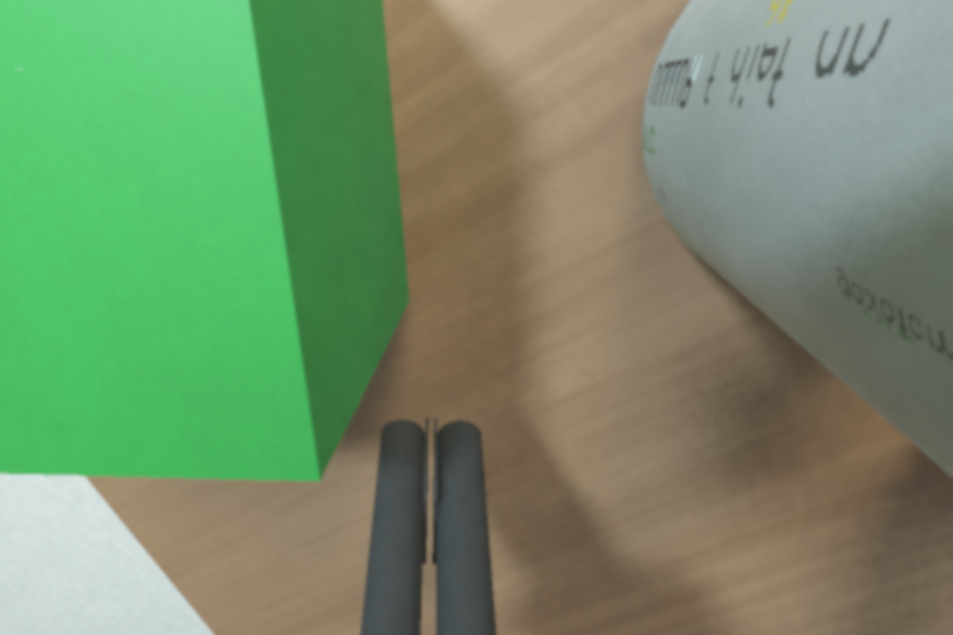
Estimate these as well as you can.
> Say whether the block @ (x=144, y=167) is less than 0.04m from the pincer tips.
No
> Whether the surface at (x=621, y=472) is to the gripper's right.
Yes
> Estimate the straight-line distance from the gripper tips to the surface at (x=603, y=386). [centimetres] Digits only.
5
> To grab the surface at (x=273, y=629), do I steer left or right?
left
